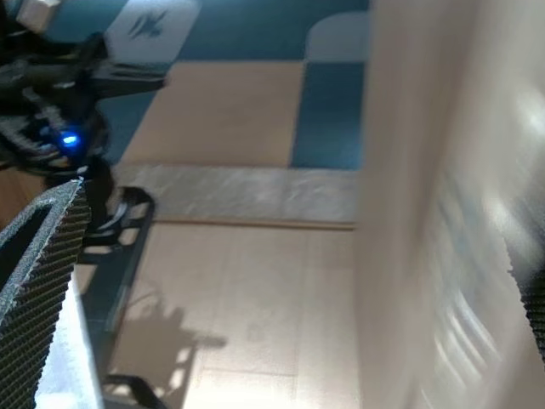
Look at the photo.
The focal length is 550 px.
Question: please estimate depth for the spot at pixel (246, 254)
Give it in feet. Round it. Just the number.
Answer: 5

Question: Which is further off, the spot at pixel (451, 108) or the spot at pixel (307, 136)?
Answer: spot at pixel (307, 136)

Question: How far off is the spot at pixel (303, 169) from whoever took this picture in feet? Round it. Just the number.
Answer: 5

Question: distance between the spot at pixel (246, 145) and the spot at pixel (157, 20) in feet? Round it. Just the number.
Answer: 4

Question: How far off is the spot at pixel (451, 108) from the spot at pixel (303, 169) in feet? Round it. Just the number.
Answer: 4

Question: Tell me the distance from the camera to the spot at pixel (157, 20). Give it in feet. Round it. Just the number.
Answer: 9

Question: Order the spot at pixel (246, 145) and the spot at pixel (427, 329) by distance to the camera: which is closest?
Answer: spot at pixel (427, 329)

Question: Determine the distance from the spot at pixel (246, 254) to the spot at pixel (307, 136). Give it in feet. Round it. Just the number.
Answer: 2

